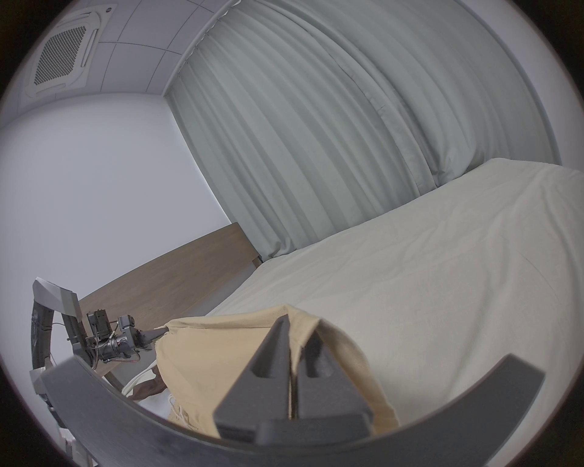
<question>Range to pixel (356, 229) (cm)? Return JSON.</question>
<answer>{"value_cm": 94.5}</answer>
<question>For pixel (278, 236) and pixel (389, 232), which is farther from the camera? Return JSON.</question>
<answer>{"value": "pixel (278, 236)"}</answer>
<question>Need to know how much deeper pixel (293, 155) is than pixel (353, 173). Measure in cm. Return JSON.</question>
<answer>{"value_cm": 15.6}</answer>
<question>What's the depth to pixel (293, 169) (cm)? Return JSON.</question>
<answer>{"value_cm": 108.2}</answer>
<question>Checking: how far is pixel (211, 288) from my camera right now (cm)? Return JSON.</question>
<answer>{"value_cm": 103.1}</answer>
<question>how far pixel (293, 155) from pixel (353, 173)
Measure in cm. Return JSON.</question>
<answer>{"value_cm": 44.5}</answer>
